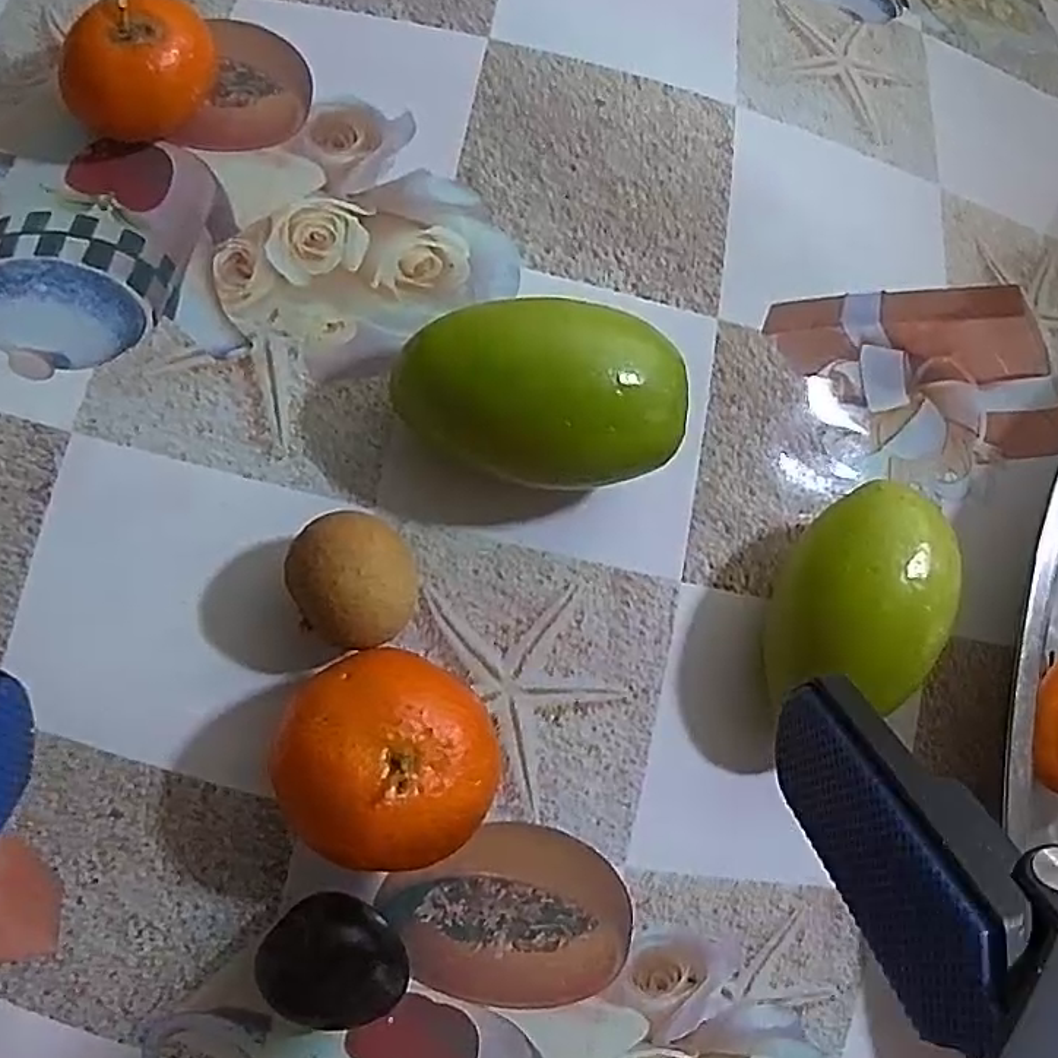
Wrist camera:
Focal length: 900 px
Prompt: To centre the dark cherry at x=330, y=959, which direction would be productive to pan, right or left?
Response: left

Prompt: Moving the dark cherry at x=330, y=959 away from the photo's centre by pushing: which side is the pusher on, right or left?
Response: right

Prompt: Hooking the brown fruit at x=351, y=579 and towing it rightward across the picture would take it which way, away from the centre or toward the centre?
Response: toward the centre

